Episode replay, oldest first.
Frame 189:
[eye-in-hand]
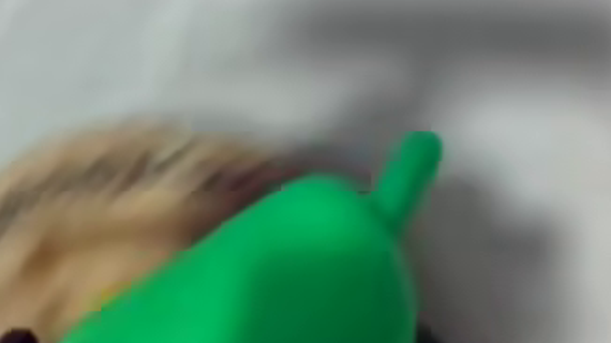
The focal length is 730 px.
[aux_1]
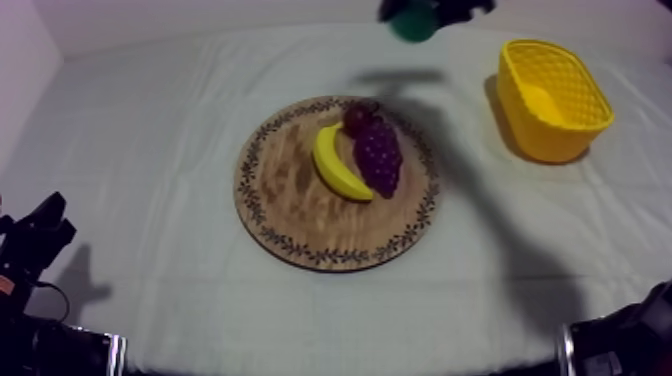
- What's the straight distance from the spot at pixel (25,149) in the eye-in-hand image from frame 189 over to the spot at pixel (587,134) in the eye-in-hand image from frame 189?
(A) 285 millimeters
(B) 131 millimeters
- (A) 285 millimeters
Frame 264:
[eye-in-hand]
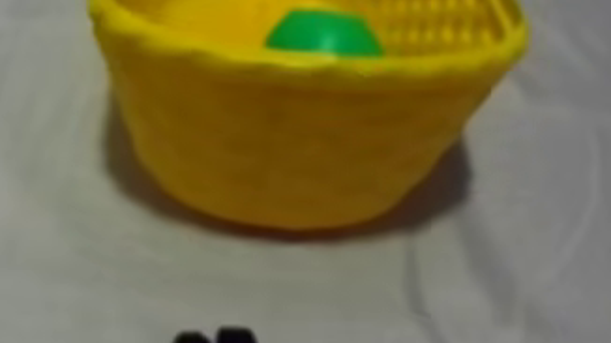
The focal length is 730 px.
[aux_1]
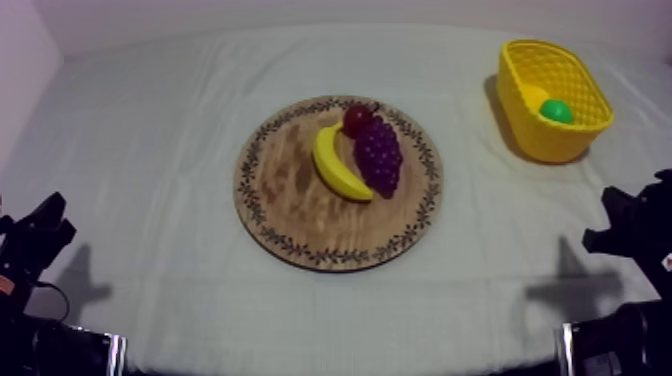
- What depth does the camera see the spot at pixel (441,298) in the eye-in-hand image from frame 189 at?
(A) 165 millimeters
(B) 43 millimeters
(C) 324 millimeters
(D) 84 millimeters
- (C) 324 millimeters
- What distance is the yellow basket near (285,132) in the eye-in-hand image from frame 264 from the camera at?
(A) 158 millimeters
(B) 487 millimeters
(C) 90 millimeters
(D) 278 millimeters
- (D) 278 millimeters
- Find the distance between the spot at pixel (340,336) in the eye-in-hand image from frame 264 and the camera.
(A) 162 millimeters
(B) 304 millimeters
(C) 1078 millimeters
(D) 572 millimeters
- (B) 304 millimeters
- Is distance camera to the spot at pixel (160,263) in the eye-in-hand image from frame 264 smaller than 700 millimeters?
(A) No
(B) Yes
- (B) Yes
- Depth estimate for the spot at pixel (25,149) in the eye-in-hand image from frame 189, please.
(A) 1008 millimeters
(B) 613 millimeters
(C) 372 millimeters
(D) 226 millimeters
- (C) 372 millimeters
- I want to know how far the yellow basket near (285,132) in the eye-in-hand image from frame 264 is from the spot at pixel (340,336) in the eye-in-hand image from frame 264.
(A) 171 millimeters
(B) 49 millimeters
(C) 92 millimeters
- (C) 92 millimeters
